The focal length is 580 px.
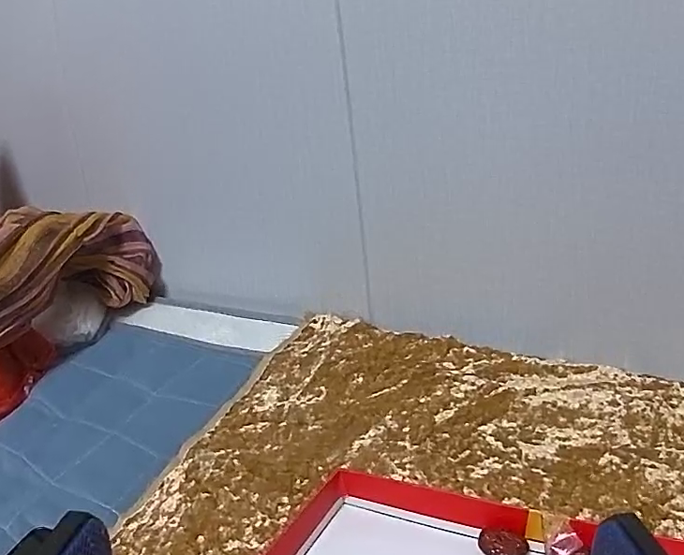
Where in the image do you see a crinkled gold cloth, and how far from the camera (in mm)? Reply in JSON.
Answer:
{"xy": [451, 408], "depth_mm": 431}

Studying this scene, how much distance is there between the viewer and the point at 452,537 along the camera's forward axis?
32.1 cm

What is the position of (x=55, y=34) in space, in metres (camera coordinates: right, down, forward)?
(-0.359, -0.319, 0.624)

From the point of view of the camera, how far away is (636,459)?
350 mm

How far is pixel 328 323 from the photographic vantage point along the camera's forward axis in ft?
1.886

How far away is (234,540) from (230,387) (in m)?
0.180

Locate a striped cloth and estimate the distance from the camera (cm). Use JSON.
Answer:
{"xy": [9, 274], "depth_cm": 52.7}

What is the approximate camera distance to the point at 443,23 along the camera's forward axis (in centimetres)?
42.5

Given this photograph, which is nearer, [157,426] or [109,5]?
[157,426]

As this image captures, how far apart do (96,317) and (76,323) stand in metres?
0.028

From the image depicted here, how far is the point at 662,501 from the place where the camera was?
31.6 centimetres

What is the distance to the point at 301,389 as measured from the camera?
479mm

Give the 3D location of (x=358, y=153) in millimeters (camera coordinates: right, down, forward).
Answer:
(14, -110, 505)

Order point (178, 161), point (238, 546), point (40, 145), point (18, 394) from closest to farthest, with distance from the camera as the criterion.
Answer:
point (238, 546) → point (18, 394) → point (178, 161) → point (40, 145)

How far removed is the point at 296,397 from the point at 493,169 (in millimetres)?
247

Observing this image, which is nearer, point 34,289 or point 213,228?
point 34,289

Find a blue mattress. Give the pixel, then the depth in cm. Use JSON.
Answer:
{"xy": [28, 455], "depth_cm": 44.5}

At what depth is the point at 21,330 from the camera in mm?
551

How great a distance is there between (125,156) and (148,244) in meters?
0.111

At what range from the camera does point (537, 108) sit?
1.367 feet
